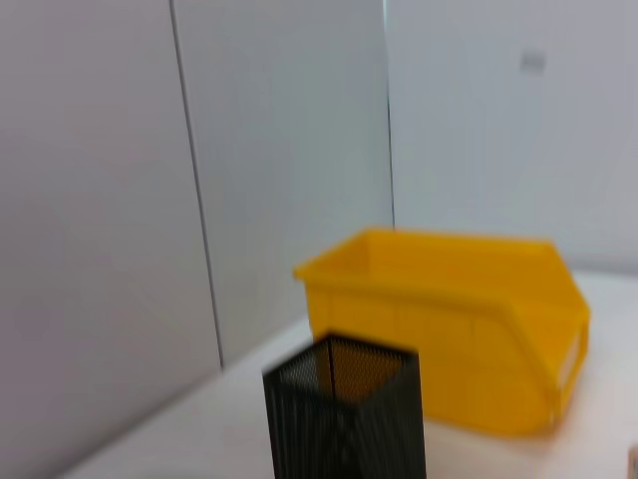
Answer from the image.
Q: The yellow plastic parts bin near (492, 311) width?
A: My estimate is 234 mm.
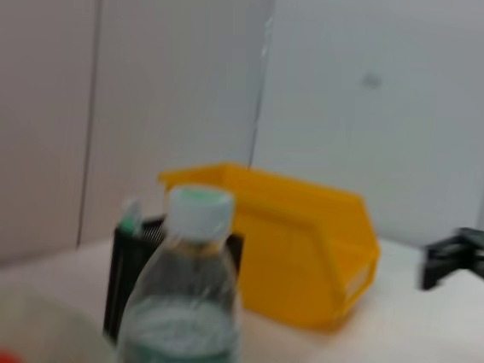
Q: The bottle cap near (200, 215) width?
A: My estimate is 30 mm.
